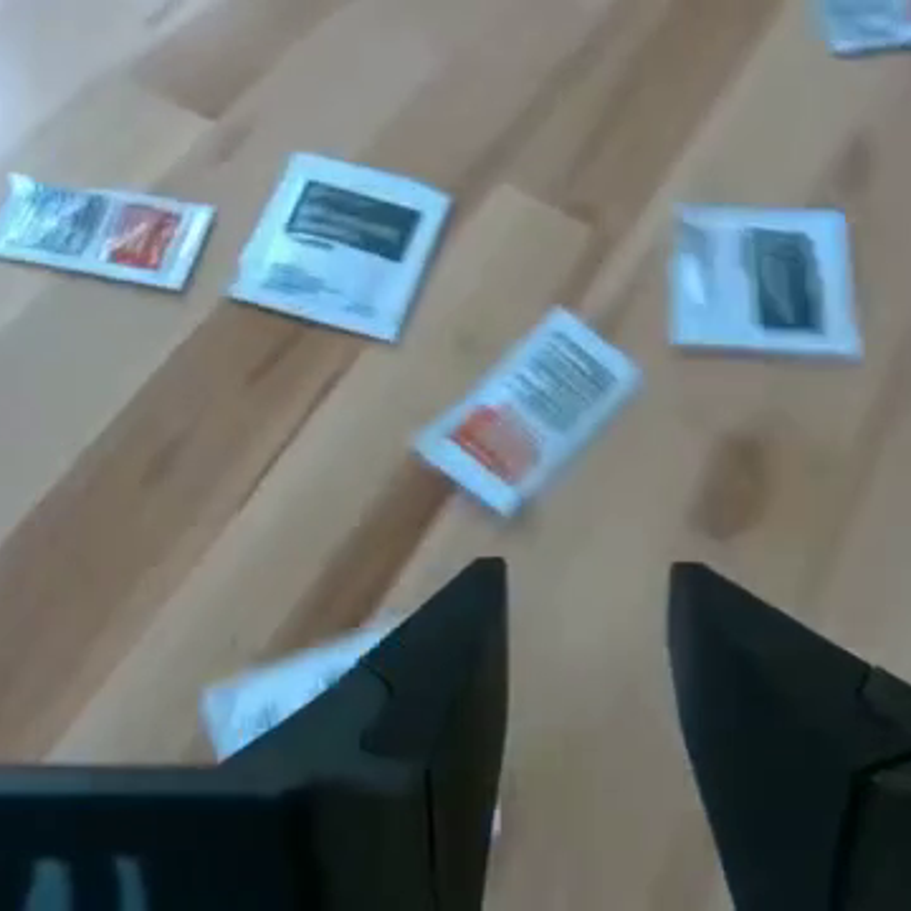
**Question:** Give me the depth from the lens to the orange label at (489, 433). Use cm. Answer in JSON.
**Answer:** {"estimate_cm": 23}

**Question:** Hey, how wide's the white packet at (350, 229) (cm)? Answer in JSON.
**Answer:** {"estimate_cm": 6}

